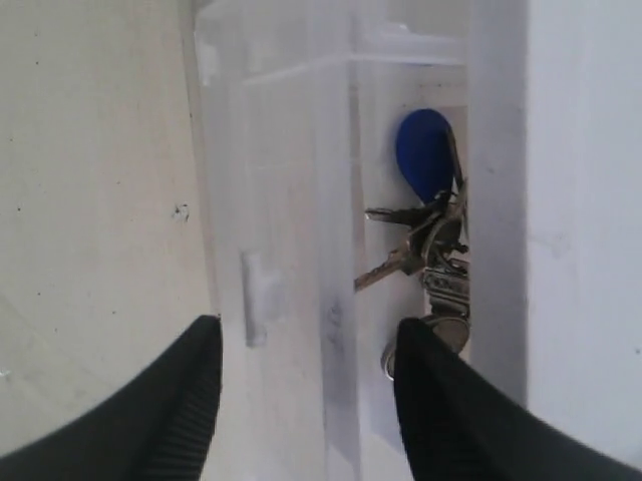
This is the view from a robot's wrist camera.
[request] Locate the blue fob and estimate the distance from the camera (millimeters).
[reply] [423, 150], 196 millimetres
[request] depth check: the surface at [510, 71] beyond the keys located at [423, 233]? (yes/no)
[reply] no
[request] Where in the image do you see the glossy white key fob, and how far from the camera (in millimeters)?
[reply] no glossy white key fob visible
